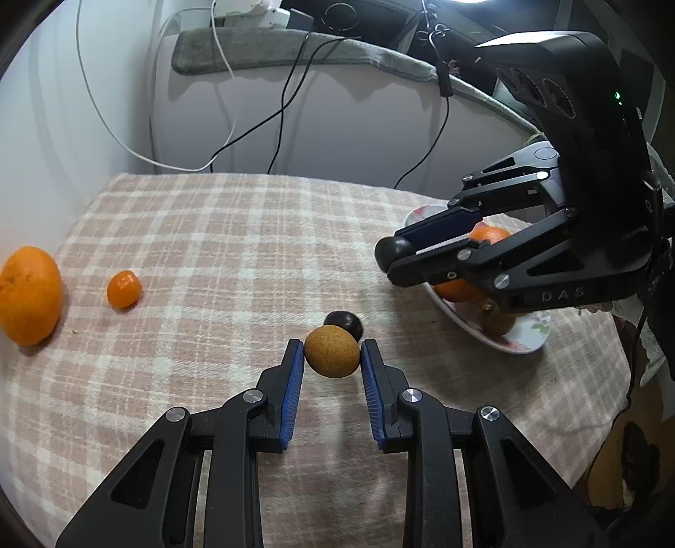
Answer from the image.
Could you check which is nearer to the camera, the surface at (x=206, y=316) or the surface at (x=257, y=274)? Reply in plain English. Pretty sure it's the surface at (x=206, y=316).
Could you check which is nearer to the camera, the white cabinet at (x=321, y=122) or the surface at (x=325, y=240)? Reply in plain English. Pretty sure it's the surface at (x=325, y=240).
Could you check which is nearer to the camera, the plate at (x=523, y=339) or the surface at (x=376, y=406)? Reply in plain English. Pretty sure it's the surface at (x=376, y=406).
Could you check which is nearer to the camera, the tan round fruit at (x=332, y=352) or the small mandarin at (x=123, y=289)? Reply in plain English. Pretty sure it's the tan round fruit.
Could you check which is nearer to the camera, the surface at (x=447, y=175) or the checked cloth at (x=236, y=236)? Reply in plain English. Pretty sure it's the checked cloth at (x=236, y=236).
Could you check which is nearer to the camera, the surface at (x=468, y=389) or the surface at (x=267, y=181)? Reply in plain English. Pretty sure it's the surface at (x=468, y=389).
